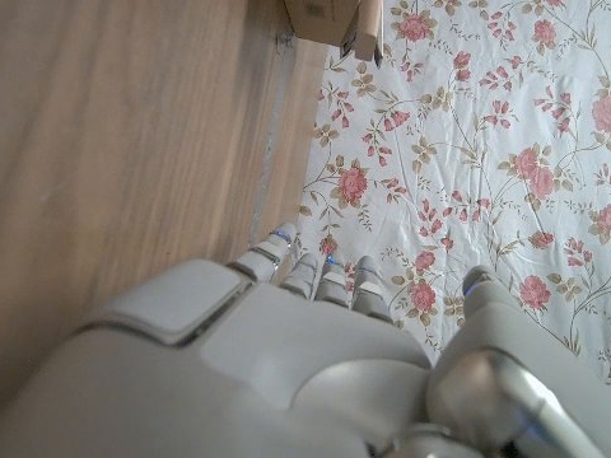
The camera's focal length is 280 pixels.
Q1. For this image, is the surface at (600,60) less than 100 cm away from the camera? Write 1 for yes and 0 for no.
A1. 1

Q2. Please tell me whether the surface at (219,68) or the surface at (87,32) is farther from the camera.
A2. The surface at (219,68)

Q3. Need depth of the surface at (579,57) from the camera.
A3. 52 cm

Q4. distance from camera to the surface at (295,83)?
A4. 36 cm

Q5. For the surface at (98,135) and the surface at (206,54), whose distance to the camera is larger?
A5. The surface at (206,54)

